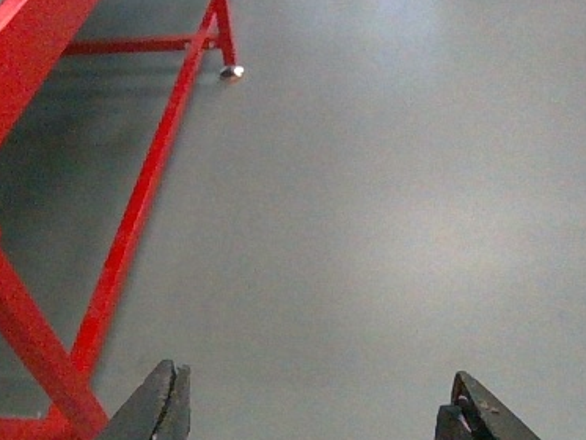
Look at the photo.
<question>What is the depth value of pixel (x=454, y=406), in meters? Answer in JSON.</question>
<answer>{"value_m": 0.118}</answer>
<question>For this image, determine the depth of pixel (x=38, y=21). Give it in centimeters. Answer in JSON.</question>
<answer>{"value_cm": 81.3}</answer>
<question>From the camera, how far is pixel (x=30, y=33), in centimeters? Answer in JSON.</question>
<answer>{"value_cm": 79.3}</answer>
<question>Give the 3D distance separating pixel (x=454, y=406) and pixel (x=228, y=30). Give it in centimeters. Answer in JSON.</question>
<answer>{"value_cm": 207.8}</answer>
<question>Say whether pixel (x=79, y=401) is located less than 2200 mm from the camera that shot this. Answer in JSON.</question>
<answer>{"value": true}</answer>
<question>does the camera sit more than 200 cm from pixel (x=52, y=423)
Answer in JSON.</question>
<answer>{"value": false}</answer>
